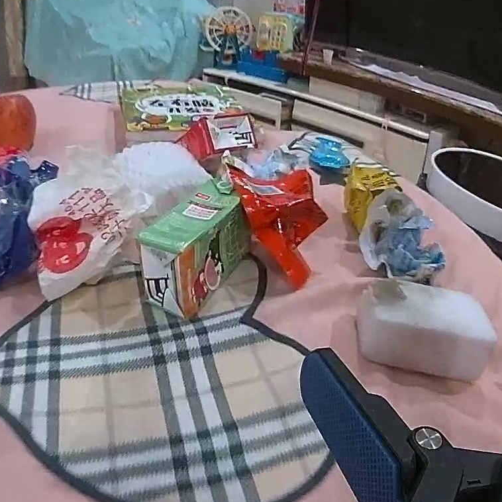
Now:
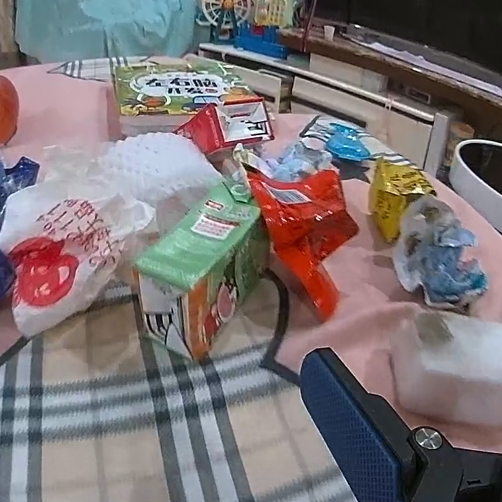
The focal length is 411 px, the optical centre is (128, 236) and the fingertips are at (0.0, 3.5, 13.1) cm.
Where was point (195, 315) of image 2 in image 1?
[185, 276]
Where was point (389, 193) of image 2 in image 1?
[358, 190]
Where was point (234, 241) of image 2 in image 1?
[217, 220]
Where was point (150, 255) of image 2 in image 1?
[149, 230]
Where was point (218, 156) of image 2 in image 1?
[210, 162]
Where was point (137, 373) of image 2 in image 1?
[139, 328]
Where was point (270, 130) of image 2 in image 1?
[255, 140]
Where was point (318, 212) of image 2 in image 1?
[289, 201]
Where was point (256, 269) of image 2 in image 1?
[239, 251]
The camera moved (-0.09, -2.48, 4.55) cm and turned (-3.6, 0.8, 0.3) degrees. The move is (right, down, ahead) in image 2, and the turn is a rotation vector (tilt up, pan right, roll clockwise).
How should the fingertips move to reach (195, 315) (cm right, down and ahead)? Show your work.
In image 1: (185, 276)
Lens distortion: small
With the camera's turn undone = (185, 276) rotated by (3.6, -0.8, -0.3) degrees = (179, 250)
Disparity in y = 250 - 315 = -65 px
Pixels from centre = 250 - 236 = 14 px
Depth = (focal length · move down - pixels from centre · move ahead) / disparity = (411 · (-2.48) - 14 · 4.55) / (-65) = (-1019.28 - 63.7) / (-65) = -1082.98 / (-65) = 16.7 cm
Right of the camera = (x - centre x) · depth / focal length = (195 - 128) · 16.7 / 411 = 2.7 cm
Down from the camera = (y - centre y) · depth / focal length = (315 - 236) · 16.7 / 411 = 3.2 cm
From the fingertips = (right, down, depth) - fingertips = (2.7, 3.2, 16.7) - (0.0, 3.5, 13.1) = (2.7, -0.3, 3.6) cm
Is that point where the fingertips would close? no
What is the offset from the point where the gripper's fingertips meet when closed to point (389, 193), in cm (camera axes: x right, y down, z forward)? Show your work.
In image 1: (358, 190)
Lens distortion: too large to triangulate
Depth ≈ 23.0 cm
Right of the camera ≈ 17.2 cm
Down from the camera ≈ -2.8 cm
From the fingertips = (right, down, depth) - fingertips = (17.2, -2.8, 23.0) - (0.0, 3.5, 13.1) = (17.2, -6.3, 9.9) cm
Is that point where the fingertips would close? no
